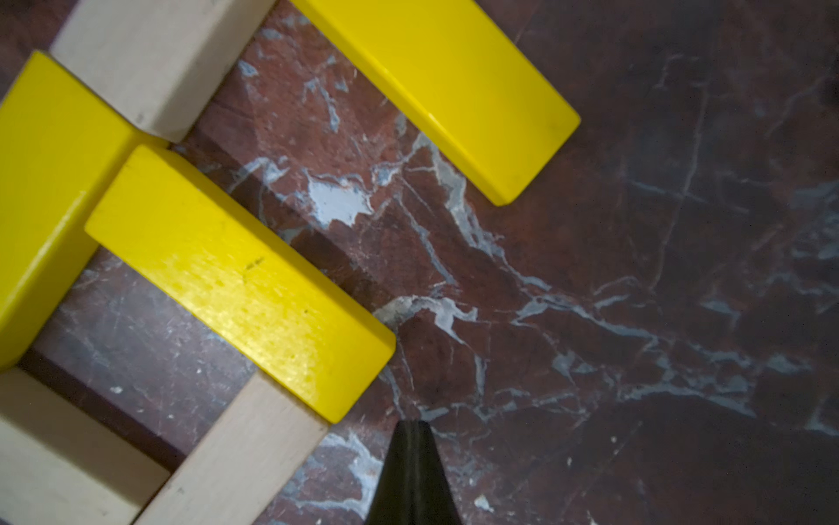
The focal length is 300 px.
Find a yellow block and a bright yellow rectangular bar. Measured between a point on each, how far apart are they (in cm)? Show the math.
Yellow block: pixel (164, 217), depth ≈ 8.3 cm
Bright yellow rectangular bar: pixel (432, 51), depth ≈ 8.0 cm
Offset in the image plane ≈ 8.6 cm
Depth offset = 8.3 − 8.0 = 0.3 cm
Distance = √(offset in the image plane² + depth offset²) = √(8.6² + 0.3²) = 8.6 cm
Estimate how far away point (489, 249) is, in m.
0.10
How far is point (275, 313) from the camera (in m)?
0.09
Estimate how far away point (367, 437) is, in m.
0.11
